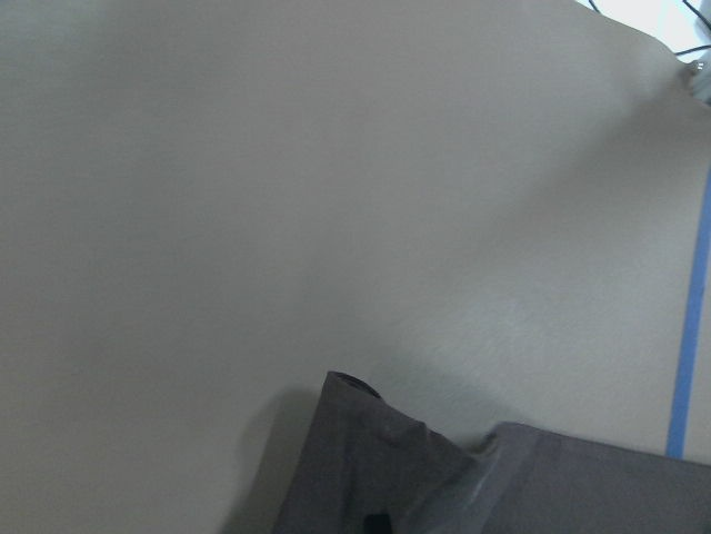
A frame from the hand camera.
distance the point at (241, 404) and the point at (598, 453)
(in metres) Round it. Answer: approximately 0.17 m
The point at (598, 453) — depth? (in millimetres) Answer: approximately 254 mm
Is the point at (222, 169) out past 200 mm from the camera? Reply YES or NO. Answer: YES
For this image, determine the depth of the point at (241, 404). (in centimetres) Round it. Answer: approximately 22 cm
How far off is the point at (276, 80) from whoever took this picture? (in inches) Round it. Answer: approximately 11 in
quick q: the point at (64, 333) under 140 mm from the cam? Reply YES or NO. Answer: NO
